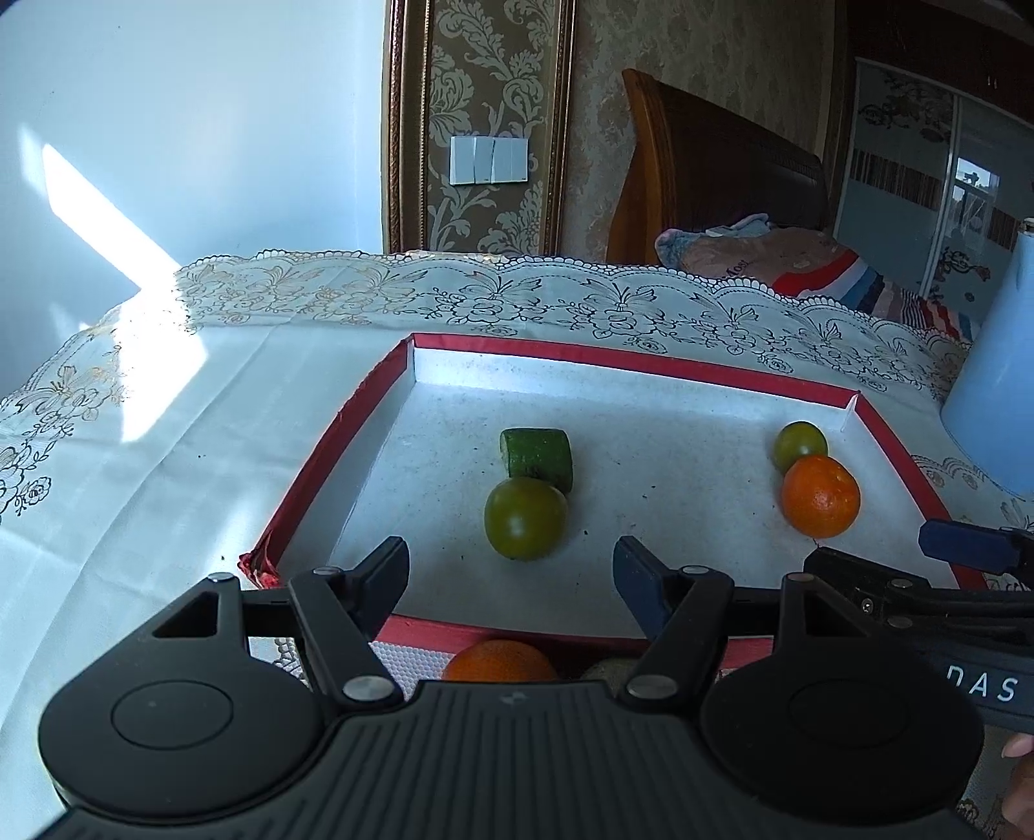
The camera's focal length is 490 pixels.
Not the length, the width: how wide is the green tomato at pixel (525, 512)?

about 0.032 meters

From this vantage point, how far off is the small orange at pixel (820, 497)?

about 0.198 meters

